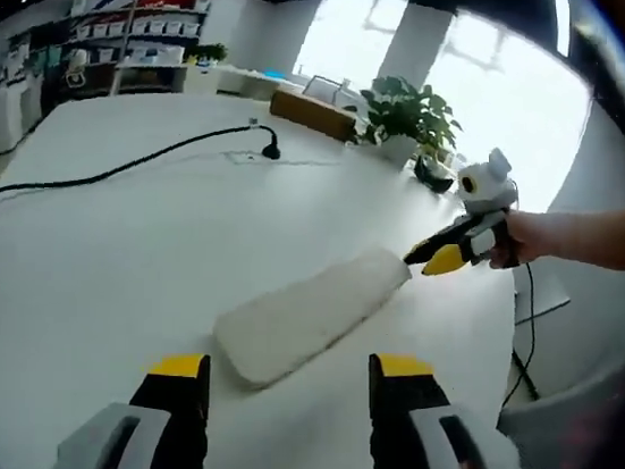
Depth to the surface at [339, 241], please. 32.3 cm
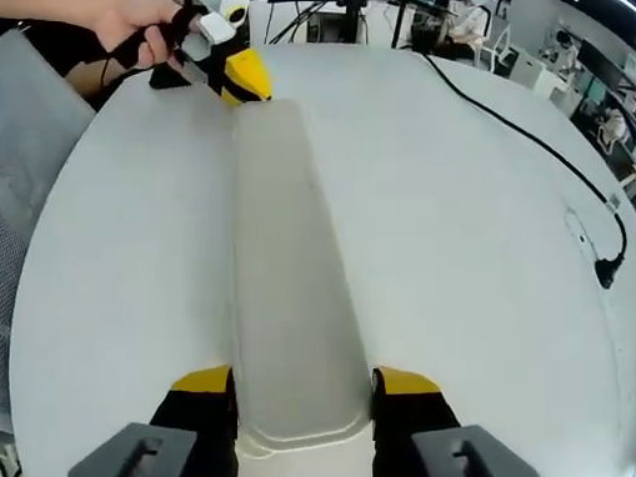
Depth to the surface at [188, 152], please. 21.0 cm
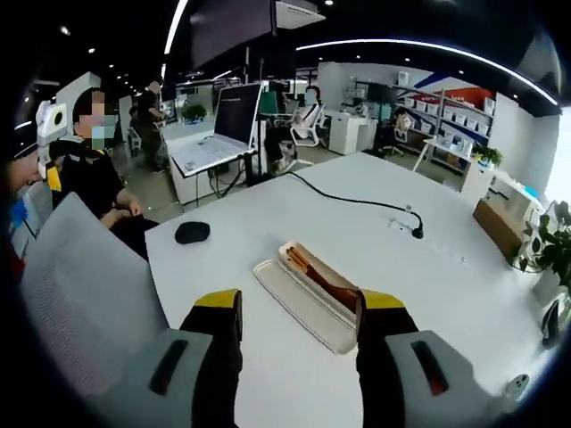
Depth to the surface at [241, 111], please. 63.6 cm
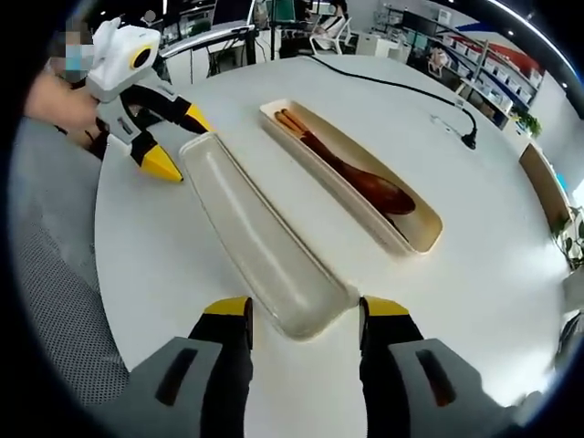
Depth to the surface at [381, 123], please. 25.4 cm
